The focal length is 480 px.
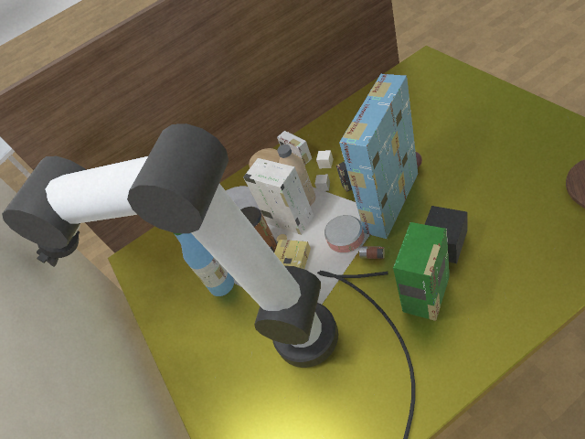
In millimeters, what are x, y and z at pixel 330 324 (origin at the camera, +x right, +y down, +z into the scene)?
(73, 201, 925)

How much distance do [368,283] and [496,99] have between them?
2.009 ft

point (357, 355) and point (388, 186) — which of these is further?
point (388, 186)

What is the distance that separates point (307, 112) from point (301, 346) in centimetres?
87.2

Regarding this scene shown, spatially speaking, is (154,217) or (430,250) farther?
(430,250)

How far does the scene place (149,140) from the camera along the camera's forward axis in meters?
1.31

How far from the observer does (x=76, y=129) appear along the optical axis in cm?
118.4

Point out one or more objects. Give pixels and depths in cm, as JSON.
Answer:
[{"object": "cube", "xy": [322, 182], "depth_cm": 117.2}, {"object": "battery", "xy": [371, 252], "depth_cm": 101.5}, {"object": "block", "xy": [324, 159], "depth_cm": 121.6}, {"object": "box", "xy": [295, 145], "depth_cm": 122.8}]

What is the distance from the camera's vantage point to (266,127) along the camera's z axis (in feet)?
4.91

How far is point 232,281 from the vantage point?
1.09m

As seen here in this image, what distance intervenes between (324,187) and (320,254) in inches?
7.49

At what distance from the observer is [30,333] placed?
0.68 metres

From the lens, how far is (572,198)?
0.98m

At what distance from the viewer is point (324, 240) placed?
3.601ft

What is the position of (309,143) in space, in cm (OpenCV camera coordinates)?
(4.6, -21.0, 132.0)

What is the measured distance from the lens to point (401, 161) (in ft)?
3.35

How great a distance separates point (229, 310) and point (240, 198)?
323 mm

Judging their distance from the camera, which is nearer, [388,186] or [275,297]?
[275,297]
